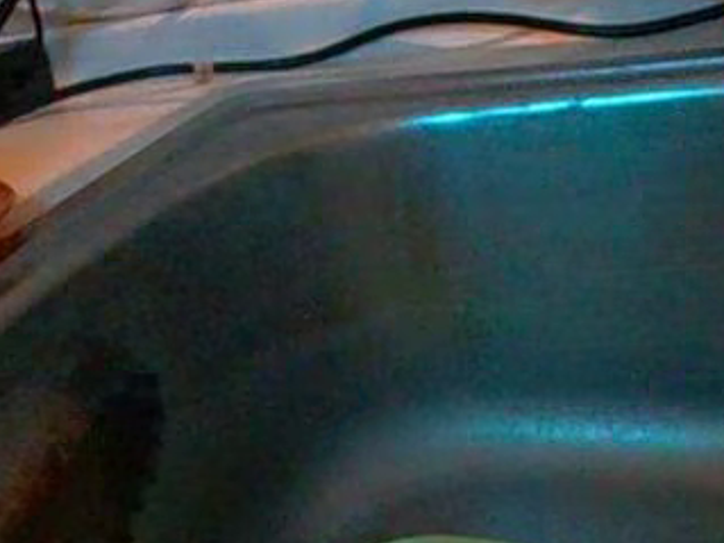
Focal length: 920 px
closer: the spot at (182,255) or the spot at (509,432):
The spot at (182,255).
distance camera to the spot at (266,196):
0.370 m.
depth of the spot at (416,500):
0.386 m.
